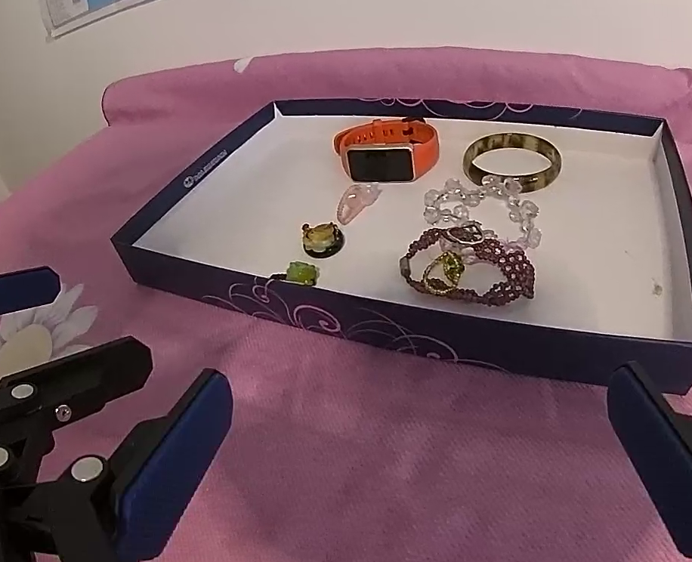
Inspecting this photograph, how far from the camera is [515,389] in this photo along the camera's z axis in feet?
0.54

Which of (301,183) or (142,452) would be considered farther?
(301,183)

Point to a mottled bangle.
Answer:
[511, 165]

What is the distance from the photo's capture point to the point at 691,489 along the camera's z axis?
59mm

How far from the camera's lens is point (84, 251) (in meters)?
0.31

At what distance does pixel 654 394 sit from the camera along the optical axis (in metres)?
0.08

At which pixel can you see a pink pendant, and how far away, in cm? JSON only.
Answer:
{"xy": [357, 200], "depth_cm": 26.8}

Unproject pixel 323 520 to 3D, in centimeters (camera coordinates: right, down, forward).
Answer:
(-1.0, 8.2, 14.5)

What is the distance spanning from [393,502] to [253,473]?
0.177 ft

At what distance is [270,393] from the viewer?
19.0 centimetres

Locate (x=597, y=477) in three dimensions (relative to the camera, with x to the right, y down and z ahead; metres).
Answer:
(0.082, 0.069, 0.130)

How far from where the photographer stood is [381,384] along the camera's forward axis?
0.18 meters

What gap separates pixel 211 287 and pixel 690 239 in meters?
0.23

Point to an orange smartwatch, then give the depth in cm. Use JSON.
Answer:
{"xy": [386, 152], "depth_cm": 27.0}

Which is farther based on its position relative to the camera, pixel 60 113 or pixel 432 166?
pixel 60 113

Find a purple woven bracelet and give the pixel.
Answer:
(465, 265)

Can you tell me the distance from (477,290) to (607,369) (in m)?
0.07

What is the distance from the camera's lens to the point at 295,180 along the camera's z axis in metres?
0.31

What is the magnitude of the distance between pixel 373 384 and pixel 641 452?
0.11 m

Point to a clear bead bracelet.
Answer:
(472, 198)

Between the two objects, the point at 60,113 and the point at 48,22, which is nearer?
the point at 48,22

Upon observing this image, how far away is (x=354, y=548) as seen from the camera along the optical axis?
0.14m

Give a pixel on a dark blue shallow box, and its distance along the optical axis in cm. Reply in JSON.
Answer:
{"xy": [415, 333], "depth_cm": 17.6}
